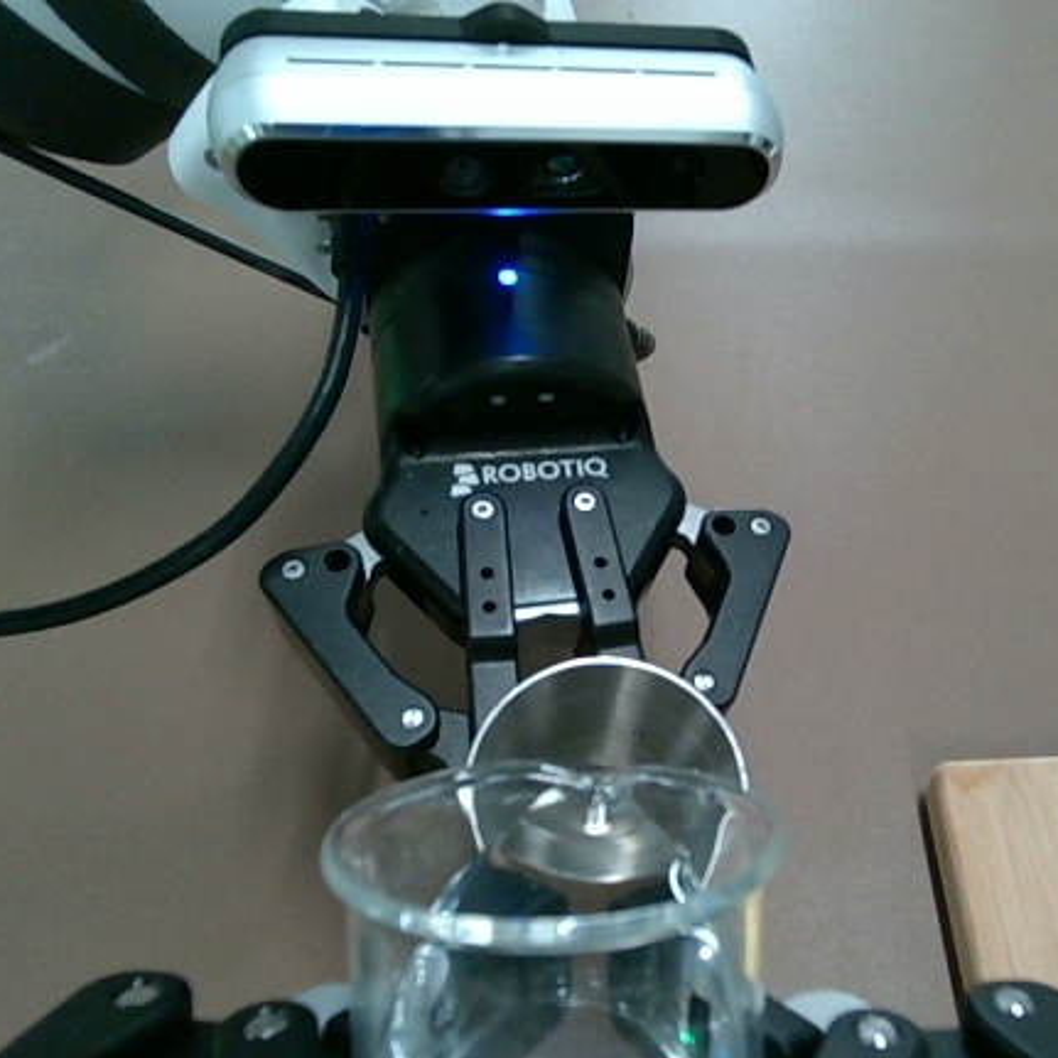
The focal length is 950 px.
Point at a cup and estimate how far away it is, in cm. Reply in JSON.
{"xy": [560, 1000], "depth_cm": 10.8}
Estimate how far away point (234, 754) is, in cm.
31.6
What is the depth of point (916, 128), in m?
0.529
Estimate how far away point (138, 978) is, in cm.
10.6
